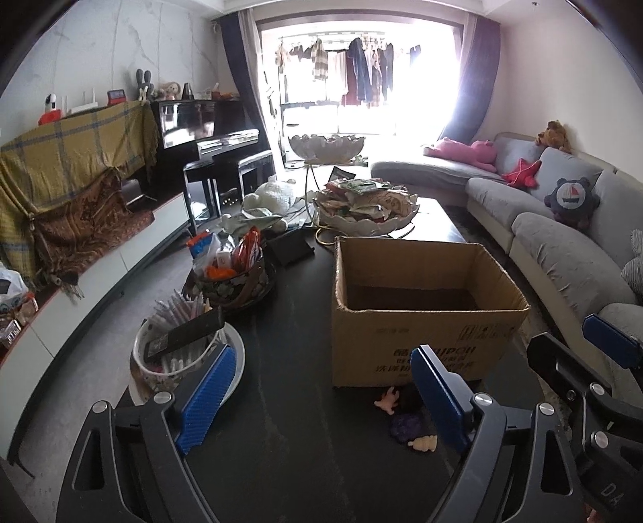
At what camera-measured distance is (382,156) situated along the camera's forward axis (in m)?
1.863

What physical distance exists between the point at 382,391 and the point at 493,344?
161mm

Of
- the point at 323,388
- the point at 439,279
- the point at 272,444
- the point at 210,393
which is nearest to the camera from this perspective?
the point at 210,393

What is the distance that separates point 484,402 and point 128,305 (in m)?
1.557

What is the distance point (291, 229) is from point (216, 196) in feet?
5.548

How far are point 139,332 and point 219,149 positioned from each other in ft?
5.683

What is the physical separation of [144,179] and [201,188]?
27.91 inches

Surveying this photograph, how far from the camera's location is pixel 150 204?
4.242 ft

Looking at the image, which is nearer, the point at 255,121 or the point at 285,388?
the point at 285,388

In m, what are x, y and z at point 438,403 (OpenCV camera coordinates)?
(0.044, 0.046, 0.078)

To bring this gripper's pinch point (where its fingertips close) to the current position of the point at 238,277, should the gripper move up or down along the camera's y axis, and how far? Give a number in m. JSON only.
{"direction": "up", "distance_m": 0.040}

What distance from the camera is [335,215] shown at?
0.546 m

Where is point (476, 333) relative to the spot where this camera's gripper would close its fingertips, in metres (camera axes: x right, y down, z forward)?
(0.171, 0.024, 0.102)

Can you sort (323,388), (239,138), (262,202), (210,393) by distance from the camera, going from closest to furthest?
(210,393)
(323,388)
(262,202)
(239,138)

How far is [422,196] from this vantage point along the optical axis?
176.4cm

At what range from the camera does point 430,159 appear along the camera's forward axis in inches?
70.51

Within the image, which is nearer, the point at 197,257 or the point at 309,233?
the point at 197,257

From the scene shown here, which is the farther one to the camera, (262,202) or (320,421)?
(262,202)

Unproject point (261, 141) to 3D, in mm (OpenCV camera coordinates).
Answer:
(-648, -1478, 2288)

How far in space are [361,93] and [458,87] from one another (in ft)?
4.222

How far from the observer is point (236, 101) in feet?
6.715

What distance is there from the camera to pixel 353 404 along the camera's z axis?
30.0 cm

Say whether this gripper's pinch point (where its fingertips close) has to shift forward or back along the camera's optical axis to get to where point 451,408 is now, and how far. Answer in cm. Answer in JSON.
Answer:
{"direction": "back", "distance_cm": 6.3}

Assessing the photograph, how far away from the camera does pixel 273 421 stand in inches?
11.10

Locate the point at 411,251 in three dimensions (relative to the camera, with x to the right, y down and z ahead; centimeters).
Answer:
(12.9, -4.1, 34.0)

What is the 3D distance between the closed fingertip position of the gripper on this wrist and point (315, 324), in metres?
0.298

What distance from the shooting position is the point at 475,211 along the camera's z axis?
4.842ft
